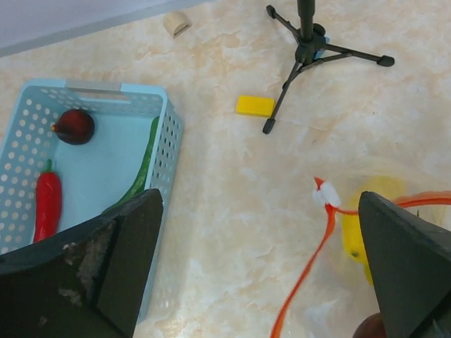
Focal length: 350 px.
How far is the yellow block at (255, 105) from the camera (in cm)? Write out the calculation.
Actual size ≈ 5.0 cm
Endpoints: (237, 103), (273, 108)
Size in pixels = √((273 - 237)² + (108 - 103)²) = 36 px
Distance from the camera = focal length · actual size / size in pixels = 350 · 5.0 / 36 = 48.6 cm
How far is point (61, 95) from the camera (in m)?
0.46
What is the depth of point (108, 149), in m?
0.50
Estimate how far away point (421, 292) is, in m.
0.09
